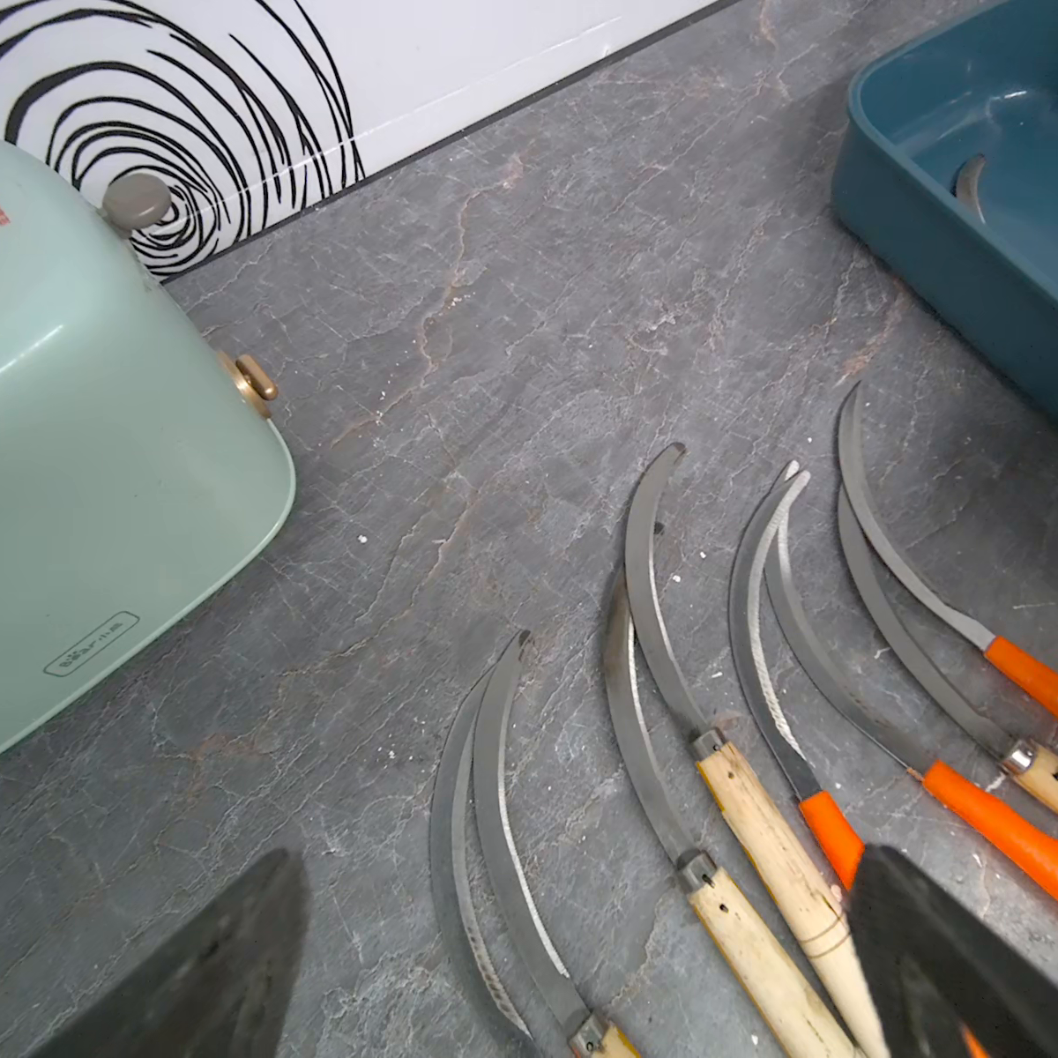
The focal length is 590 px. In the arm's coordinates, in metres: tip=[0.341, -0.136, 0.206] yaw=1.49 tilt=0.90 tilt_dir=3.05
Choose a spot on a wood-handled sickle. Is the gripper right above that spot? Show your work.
Wood-handled sickle: at (791, 875)
Going straight down, the gripper lands at: (573, 839)
Error right in the picture ≈ 0.093 m
Error up in the picture ≈ -0.013 m
Picture right, in the arm's axes = (cos(yaw), sin(yaw)) = (cos(1.49), sin(1.49)) = (0.081, 0.997)
Picture up, in the arm's axes = (-sin(yaw), cos(yaw)) = (-0.997, 0.081)
Move = error right · picture right + error up · picture up = 0.093 · (0.081, 0.997) + (-0.013) · (-0.997, 0.081) = (0.020, 0.092) m
Goal = tip + move = (0.341, -0.136) + (0.020, 0.092) = (0.361, -0.044) m
Length of the move = √(0.020² + 0.092²) = 0.094 m
Lined up (within 0.02 m)? 0.094 ≥ 0.02, so no
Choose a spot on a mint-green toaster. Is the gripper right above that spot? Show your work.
Mint-green toaster: at (10, 509)
Going straight down, the gripper lands at: (573, 839)
Error right in the picture ≈ -0.195 m
Error up in the picture ≈ 0.099 m
Picture right, in the arm's axes = (cos(yaw), sin(yaw)) = (cos(1.49), sin(1.49)) = (0.081, 0.997)
Picture up, in the arm's axes = (-sin(yaw), cos(yaw)) = (-0.997, 0.081)
Move = error right · picture right + error up · picture up = -0.195 · (0.081, 0.997) + 0.099 · (-0.997, 0.081) = (-0.114, -0.186) m
Goal = tip + move = (0.341, -0.136) + (-0.114, -0.186) = (0.227, -0.322) m
Length of the move = √((-0.114)² + (-0.186)²) = 0.218 m
Lined up (within 0.02 m)? 0.218 ≥ 0.02, so no
